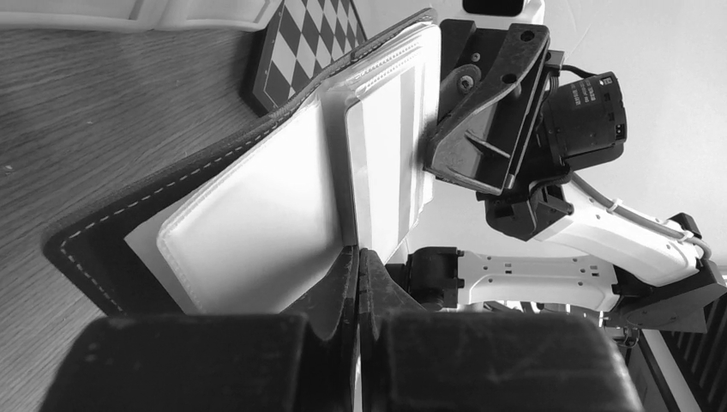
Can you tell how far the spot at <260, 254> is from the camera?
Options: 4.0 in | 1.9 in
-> 4.0 in
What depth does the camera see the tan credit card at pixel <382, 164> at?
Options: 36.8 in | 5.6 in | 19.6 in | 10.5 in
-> 5.6 in
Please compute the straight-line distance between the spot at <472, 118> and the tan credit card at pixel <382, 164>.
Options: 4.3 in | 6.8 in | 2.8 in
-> 2.8 in
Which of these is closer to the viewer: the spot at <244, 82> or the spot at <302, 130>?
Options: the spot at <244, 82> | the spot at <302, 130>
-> the spot at <302, 130>
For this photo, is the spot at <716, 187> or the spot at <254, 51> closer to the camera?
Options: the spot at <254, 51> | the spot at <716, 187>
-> the spot at <254, 51>
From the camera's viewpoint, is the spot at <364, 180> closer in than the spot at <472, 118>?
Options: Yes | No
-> Yes
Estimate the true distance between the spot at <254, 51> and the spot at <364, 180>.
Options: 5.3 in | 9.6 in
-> 9.6 in
